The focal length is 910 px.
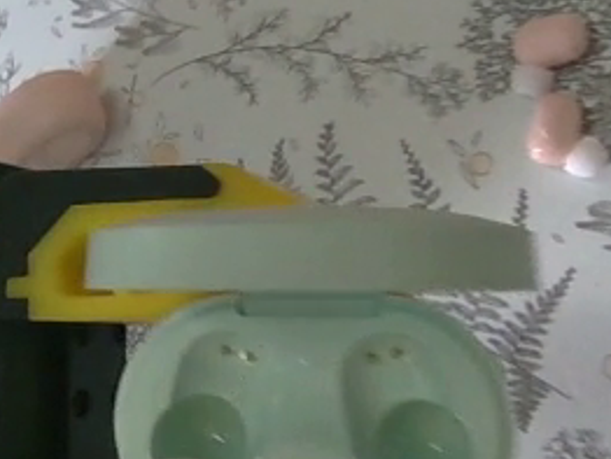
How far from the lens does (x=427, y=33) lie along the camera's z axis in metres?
0.314

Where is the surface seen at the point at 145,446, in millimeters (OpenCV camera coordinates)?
(-25, 33, 140)

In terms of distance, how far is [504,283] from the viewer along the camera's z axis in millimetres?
108

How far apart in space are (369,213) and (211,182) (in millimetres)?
49

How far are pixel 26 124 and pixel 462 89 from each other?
16.3cm

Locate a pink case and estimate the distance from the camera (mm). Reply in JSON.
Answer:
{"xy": [45, 119], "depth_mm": 344}

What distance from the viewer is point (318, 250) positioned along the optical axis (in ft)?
0.341

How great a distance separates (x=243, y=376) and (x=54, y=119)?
9.18 inches

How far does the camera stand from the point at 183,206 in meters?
0.150

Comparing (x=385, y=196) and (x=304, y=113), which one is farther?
(x=304, y=113)

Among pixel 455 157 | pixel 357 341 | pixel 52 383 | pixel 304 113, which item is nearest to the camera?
pixel 357 341

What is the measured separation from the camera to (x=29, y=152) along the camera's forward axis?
1.144ft

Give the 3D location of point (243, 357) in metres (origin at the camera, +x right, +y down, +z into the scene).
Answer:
(-0.010, 0.019, 0.139)

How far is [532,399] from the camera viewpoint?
27.9 centimetres

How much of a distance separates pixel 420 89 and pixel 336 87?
0.031m

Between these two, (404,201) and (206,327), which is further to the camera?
(404,201)

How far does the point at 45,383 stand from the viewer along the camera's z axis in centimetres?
18.4

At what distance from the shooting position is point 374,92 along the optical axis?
320mm
